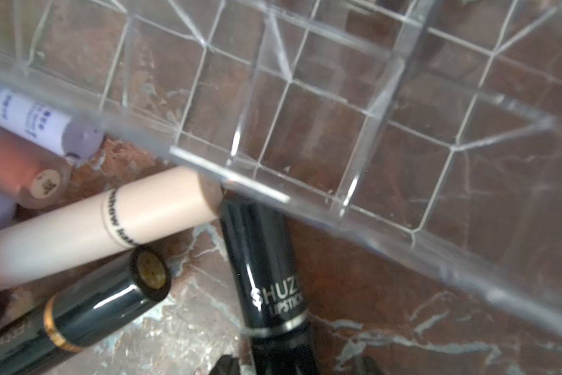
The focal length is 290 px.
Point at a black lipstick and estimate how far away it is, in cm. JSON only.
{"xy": [258, 244], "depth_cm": 8.4}
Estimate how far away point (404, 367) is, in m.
0.100
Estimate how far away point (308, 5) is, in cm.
9.4
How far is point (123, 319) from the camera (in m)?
0.091
